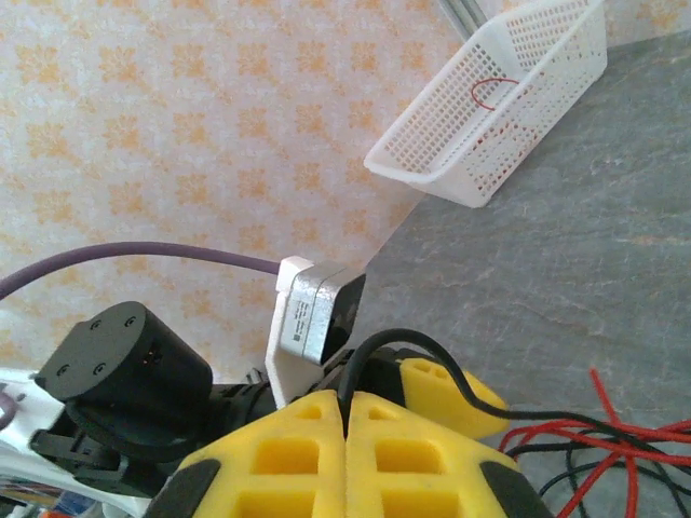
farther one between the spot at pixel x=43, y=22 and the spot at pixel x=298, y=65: The spot at pixel x=298, y=65
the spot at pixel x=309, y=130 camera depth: 0.70 m
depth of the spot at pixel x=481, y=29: 0.72 m
